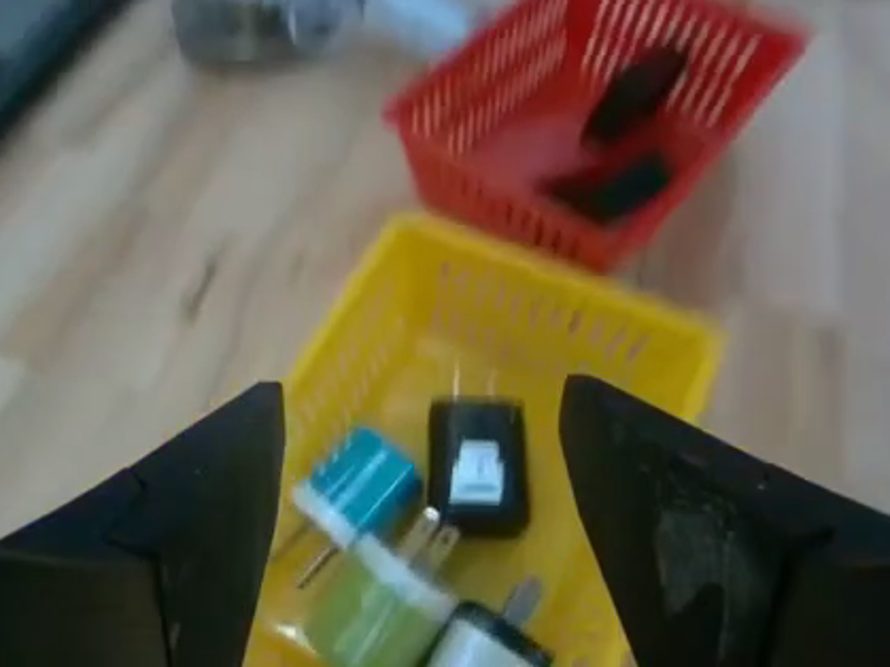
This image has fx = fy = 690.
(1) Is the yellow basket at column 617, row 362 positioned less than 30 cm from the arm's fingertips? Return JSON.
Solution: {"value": true}
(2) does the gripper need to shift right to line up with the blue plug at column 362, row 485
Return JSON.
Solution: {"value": false}
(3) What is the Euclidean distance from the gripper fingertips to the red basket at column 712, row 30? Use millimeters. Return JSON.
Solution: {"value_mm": 279}
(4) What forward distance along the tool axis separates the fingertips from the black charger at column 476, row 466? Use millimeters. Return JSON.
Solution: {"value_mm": 86}
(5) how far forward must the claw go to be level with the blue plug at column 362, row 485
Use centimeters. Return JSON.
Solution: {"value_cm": 8.7}
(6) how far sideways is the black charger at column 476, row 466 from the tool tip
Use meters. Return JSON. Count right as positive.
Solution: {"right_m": 0.023}
